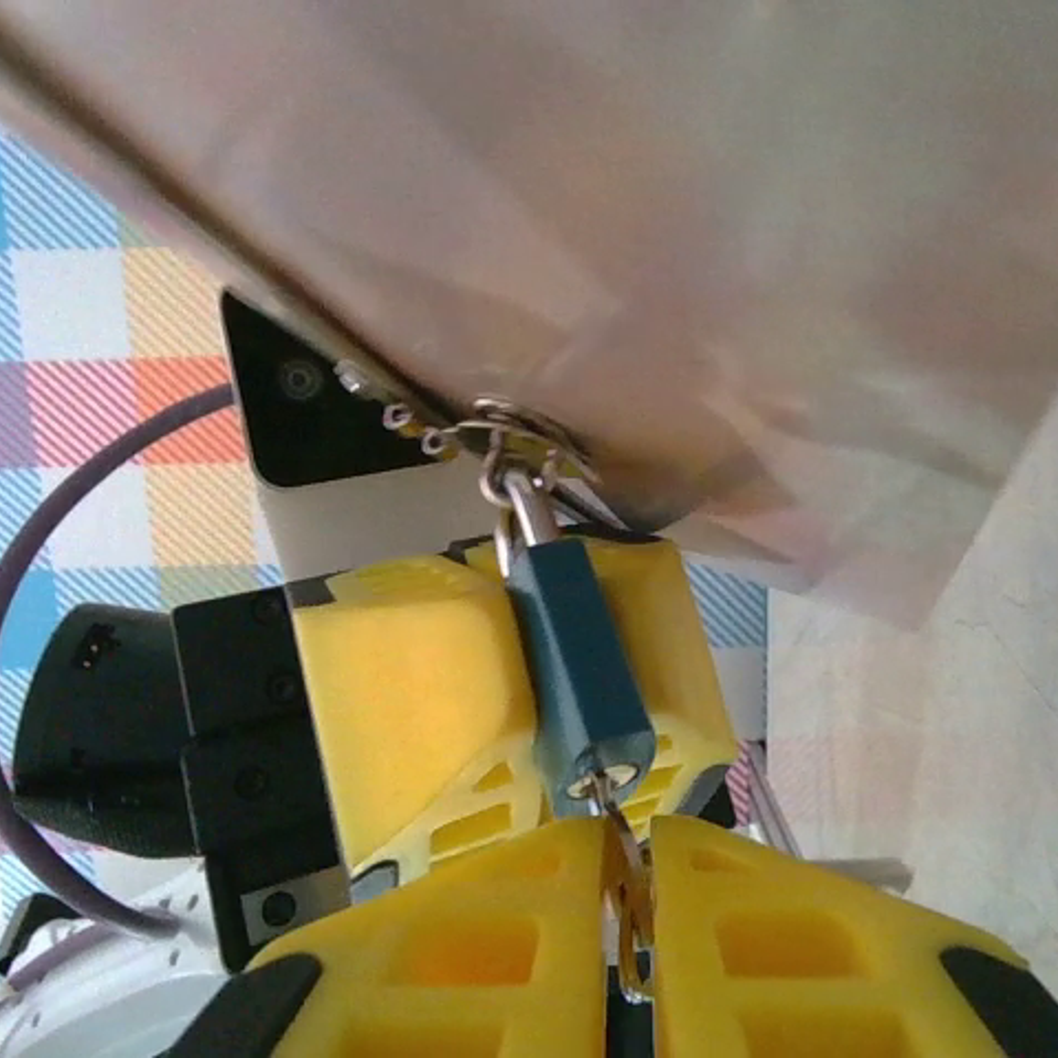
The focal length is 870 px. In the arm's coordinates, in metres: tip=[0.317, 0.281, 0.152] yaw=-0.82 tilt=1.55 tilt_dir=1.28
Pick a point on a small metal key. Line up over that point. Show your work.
Small metal key: at (633, 907)
Going straight down, the gripper lands: right of the picture
Offset right in the picture ≈ 0.001 m
Offset up in the picture ≈ -0.005 m
Picture right, in the arm's axes = (cos(yaw), sin(yaw)) = (cos(-0.82), sin(-0.82)) = (0.682, -0.731)
Picture up, in the arm's axes = (-sin(yaw), cos(yaw)) = (0.731, 0.682)
Move = offset right × picture right + offset up × picture up = 0.001 × (0.682, -0.731) + (-0.005) × (0.731, 0.682) = (-0.003, -0.004) m
New position = tip + move = (0.317, 0.281) + (-0.003, -0.004) = (0.314, 0.277) m
Distance to move = √((-0.003)² + (-0.004)²) = 0.005 m
Lined up already (within 0.02 m)? 0.005 < 0.02, so yes
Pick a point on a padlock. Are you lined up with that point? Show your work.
Padlock: at (583, 662)
Going straight down, the gripper lands: right of the picture
Offset right in the picture ≈ 0.011 m, after correcting for the viewing angle (in raw pixels, the point is left of the landing spot)
Offset up in the picture ≈ 0.019 m
Picture right, in the arm's axes = (cos(yaw), sin(yaw)) = (cos(-0.82), sin(-0.82)) = (0.682, -0.731)
Picture up, in the arm's axes = (-sin(yaw), cos(yaw)) = (0.731, 0.682)
Move = offset right × picture right + offset up × picture up = 0.011 × (0.682, -0.731) + 0.019 × (0.731, 0.682) = (0.021, 0.005) m
New position = tip + move = (0.317, 0.281) + (0.021, 0.005) = (0.338, 0.286) m
Distance to move = √(0.021² + 0.005²) = 0.022 m
Lined up (within 0.02 m)? 0.022 ≥ 0.02, so no
